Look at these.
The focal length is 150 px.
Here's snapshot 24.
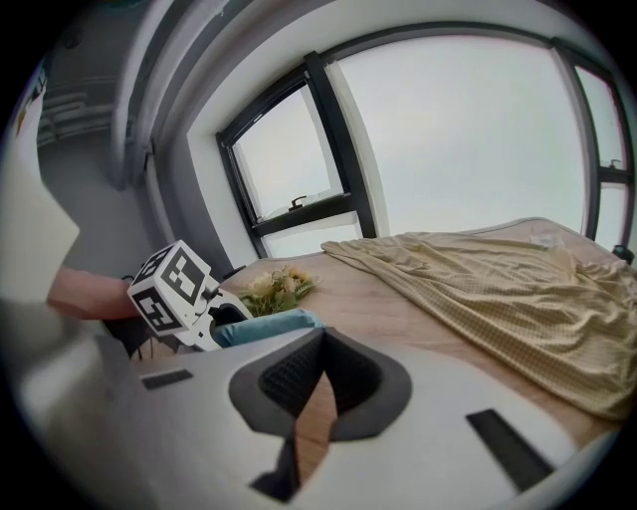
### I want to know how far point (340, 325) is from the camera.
About 240mm.

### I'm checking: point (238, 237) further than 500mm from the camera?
Yes.

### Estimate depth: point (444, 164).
About 569mm.

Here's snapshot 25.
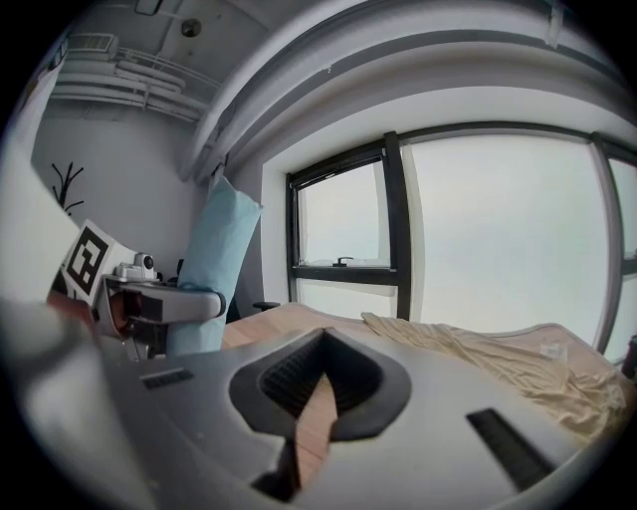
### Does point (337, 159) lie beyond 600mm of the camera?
Yes.

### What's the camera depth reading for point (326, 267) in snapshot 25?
About 1143mm.

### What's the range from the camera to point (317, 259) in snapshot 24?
About 567mm.

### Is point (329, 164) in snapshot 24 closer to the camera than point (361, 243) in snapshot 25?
Yes.

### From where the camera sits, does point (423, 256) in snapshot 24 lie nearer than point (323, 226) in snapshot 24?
Yes.

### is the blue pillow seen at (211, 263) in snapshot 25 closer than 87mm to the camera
No.

